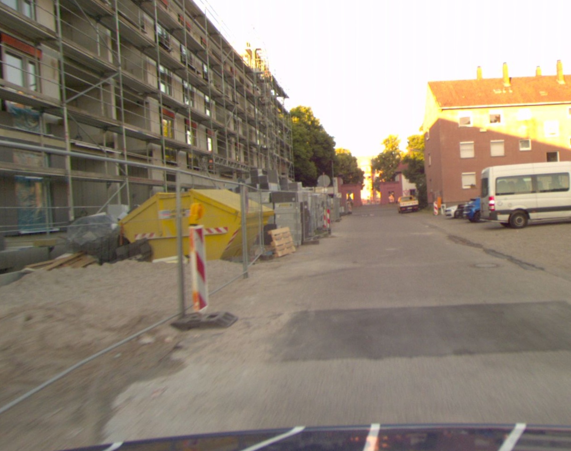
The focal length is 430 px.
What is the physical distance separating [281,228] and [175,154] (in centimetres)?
999

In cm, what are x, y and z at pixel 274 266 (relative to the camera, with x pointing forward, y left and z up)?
(1181, 13, -107)

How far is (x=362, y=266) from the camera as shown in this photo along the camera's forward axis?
1065 centimetres

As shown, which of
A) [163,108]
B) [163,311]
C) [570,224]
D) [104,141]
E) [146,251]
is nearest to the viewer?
[163,311]

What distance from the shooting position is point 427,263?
9.87 metres

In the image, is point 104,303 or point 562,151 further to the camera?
point 562,151

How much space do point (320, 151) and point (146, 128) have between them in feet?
159

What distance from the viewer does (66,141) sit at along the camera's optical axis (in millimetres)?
14197

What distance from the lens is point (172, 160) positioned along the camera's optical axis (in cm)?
2365

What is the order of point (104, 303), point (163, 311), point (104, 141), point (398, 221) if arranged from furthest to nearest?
point (398, 221)
point (104, 141)
point (104, 303)
point (163, 311)

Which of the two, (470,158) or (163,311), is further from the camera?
(470,158)

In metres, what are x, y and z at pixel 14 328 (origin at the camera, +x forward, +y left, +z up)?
(5.38, 2.77, -1.08)

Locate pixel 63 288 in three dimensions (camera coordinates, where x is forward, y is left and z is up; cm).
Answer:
(1051, 452, -133)

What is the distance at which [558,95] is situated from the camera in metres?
34.6

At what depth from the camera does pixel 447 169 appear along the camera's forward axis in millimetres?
36764

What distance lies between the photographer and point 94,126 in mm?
16672

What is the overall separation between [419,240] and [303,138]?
4938 cm

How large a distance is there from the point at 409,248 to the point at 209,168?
18410mm

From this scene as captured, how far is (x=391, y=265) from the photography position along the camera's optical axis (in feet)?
34.6

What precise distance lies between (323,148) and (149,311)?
63.1 metres

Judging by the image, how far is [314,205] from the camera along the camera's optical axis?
22.2m

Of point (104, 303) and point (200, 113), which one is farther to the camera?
point (200, 113)

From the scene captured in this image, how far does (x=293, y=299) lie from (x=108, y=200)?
39.0 feet
